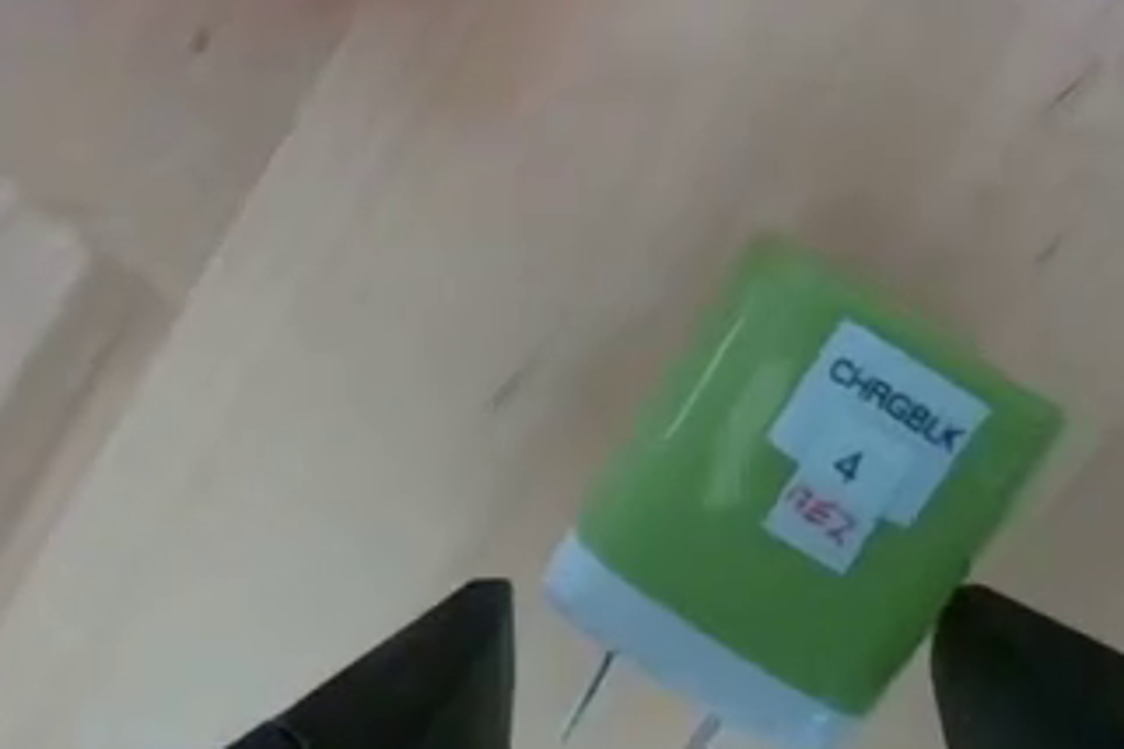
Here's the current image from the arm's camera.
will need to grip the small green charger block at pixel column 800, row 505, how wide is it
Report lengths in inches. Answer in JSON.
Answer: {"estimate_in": 1.2}
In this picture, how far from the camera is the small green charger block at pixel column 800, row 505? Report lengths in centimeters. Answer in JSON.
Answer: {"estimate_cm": 9.5}
